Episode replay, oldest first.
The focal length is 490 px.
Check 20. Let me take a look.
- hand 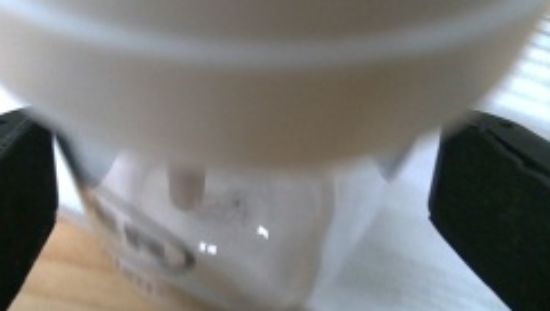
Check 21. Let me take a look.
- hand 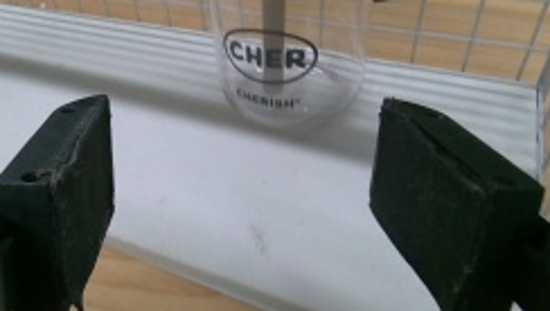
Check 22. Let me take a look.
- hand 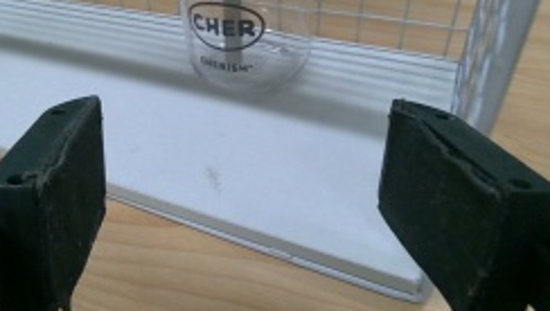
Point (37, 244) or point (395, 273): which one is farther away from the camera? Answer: point (395, 273)
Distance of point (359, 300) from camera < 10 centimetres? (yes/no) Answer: No
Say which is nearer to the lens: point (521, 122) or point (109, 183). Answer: point (109, 183)
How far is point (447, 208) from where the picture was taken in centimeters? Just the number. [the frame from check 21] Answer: 9
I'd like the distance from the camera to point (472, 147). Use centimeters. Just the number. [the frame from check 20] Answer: 9
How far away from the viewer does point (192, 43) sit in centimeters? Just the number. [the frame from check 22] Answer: 25
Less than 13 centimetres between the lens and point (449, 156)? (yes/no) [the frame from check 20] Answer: Yes
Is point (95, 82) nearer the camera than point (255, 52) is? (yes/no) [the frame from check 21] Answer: No
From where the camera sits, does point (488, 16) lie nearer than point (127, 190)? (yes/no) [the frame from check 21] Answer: No
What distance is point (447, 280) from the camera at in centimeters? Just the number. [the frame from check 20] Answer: 14
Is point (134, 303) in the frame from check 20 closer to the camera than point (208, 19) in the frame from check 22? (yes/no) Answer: Yes
